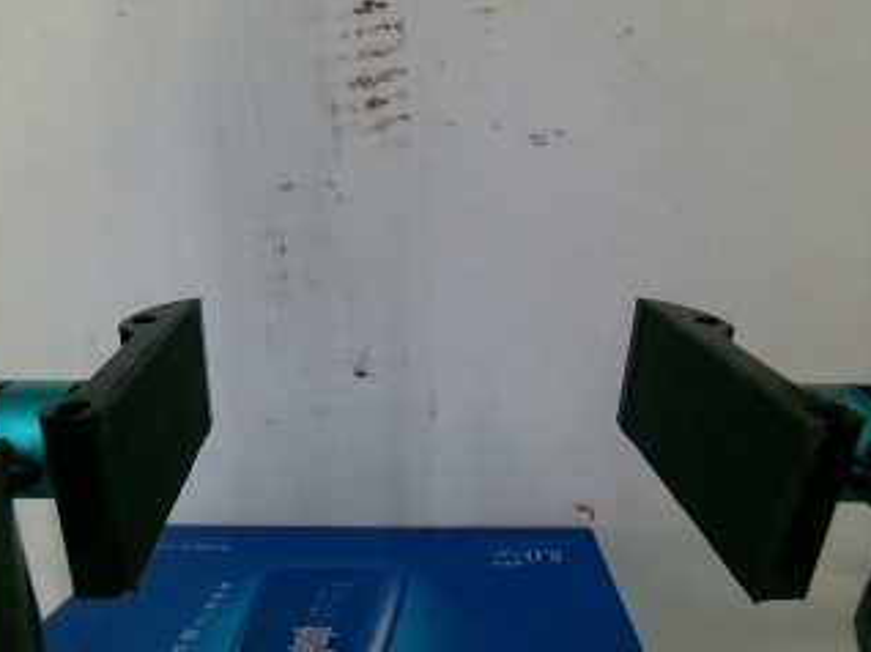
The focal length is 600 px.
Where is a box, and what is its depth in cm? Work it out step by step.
Position in the image: (250, 590)
Opposite edges: (141, 588), (614, 588)
Size in pixels = 614 − 141 = 473 px
Actual size ≈ 21.4 cm
Depth = focal length × actual size ÷ size in pixels = 600 × 21.4 ÷ 473 = 27.1 cm
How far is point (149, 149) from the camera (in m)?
0.313
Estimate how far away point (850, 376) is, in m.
0.277
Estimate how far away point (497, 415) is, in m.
0.305
